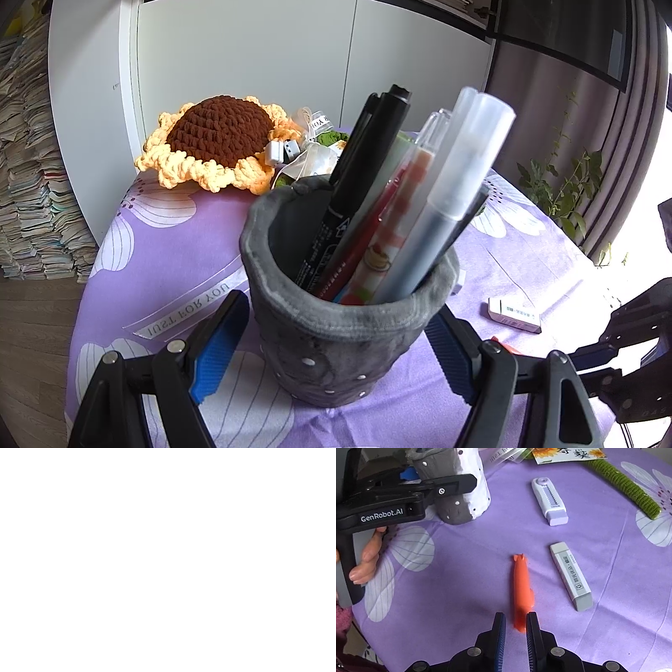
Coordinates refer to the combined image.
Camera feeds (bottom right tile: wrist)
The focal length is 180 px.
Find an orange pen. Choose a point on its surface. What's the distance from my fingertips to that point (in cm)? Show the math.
Where the fingertips would meet: at (518, 620), depth ≈ 12.9 cm
Orange pen: at (521, 584), depth ≈ 15.0 cm
Ahead = object depth - fingertip depth = 15.0 - 12.9 = 2.1 cm
Right of the fingertips ≈ 0.3 cm
Down from the fingertips ≈ -2.5 cm
Straight-line distance = √(ahead² + right² + down²) = √(2.1² + 0.3² + (-2.5)²) = 3.3 cm
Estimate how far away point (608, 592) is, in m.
0.146
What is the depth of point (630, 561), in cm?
15.9
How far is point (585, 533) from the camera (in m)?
0.179
